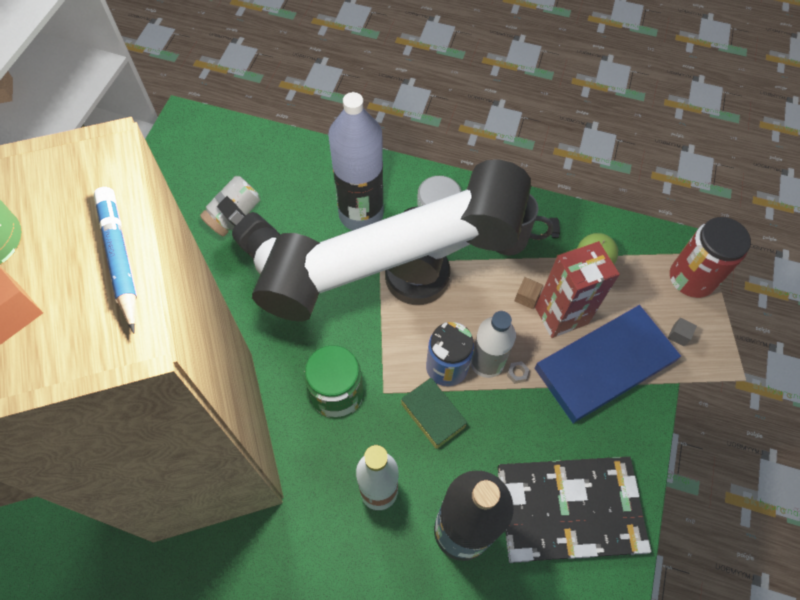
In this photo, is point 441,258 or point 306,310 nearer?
point 306,310

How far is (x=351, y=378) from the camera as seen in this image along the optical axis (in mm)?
1053

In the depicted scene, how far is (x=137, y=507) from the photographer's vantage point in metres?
0.86

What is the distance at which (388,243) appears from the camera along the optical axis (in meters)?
0.97

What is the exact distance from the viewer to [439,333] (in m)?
1.08

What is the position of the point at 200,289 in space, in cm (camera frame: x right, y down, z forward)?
(-22.9, -1.2, 78.4)

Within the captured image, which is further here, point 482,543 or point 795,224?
point 795,224

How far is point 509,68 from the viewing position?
2.49m

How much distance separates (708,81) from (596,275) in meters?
1.81

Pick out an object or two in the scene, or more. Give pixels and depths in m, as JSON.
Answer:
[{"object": "cube", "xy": [528, 292], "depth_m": 1.212}, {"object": "box", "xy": [606, 363], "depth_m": 1.161}]

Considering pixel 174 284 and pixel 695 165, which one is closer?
pixel 174 284

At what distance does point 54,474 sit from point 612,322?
0.90 m

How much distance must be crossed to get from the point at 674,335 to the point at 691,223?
3.776 ft

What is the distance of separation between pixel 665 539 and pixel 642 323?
33.91 inches

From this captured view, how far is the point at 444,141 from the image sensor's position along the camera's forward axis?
2341 millimetres

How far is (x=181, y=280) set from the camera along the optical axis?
67.1 centimetres

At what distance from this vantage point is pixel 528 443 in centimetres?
113.1

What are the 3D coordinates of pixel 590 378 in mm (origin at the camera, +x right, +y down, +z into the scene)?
(321, 132, 1149)
